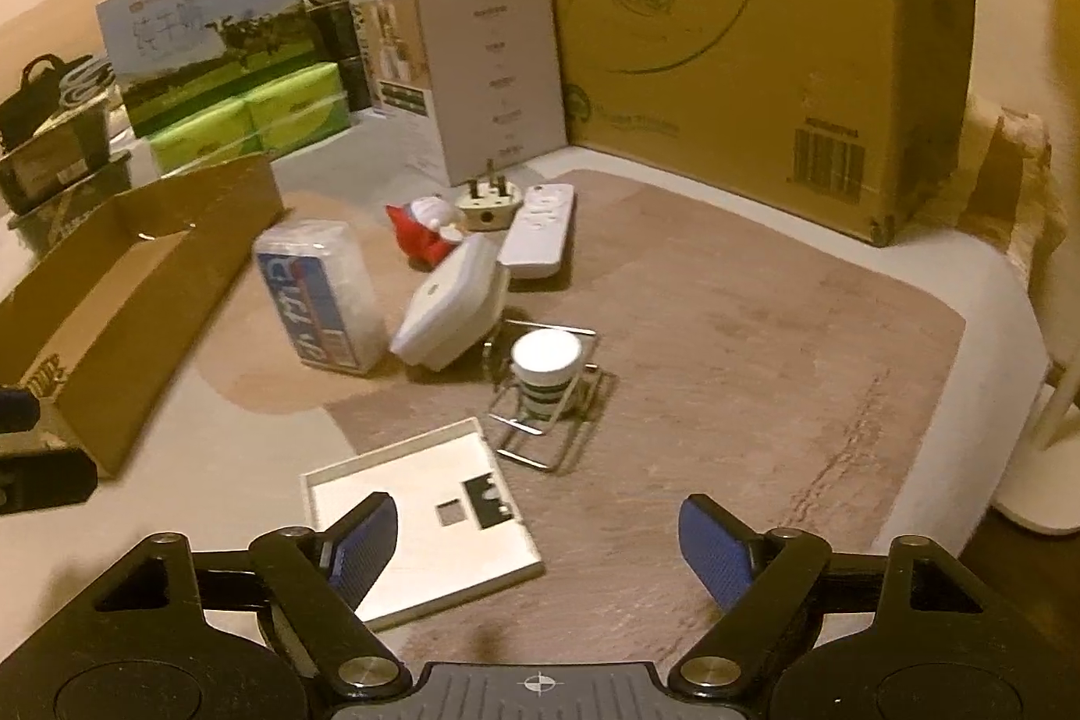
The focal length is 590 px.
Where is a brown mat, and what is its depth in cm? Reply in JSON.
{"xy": [736, 355], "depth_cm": 29.2}
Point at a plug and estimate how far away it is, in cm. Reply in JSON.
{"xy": [490, 203], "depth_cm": 42.1}
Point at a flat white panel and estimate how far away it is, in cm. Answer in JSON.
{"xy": [431, 511], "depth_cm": 24.3}
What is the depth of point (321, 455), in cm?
27.5
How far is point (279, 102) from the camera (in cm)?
62.6
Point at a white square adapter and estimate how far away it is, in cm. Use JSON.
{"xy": [455, 312], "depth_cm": 27.4}
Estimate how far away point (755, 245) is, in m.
0.371
